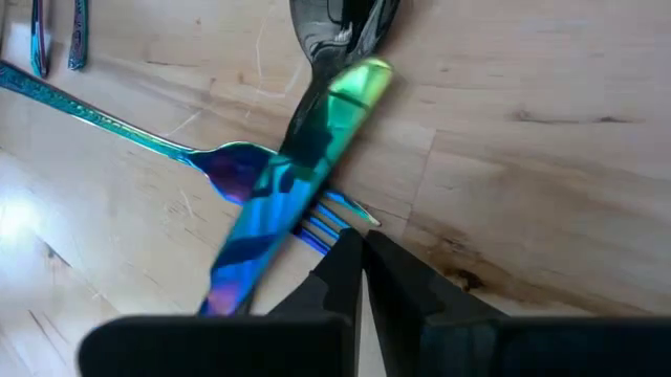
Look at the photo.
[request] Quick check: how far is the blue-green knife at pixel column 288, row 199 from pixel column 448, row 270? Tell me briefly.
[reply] Estimated: 5.4 centimetres.
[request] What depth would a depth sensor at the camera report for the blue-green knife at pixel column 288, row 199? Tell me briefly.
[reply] I'd estimate 11.2 centimetres.
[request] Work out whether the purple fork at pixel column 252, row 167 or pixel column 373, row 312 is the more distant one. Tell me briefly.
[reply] The purple fork at pixel column 252, row 167, it's more distant.
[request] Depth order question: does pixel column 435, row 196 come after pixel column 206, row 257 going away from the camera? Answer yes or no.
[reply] No
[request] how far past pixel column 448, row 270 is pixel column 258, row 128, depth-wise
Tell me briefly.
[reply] Looks like 3.6 centimetres.
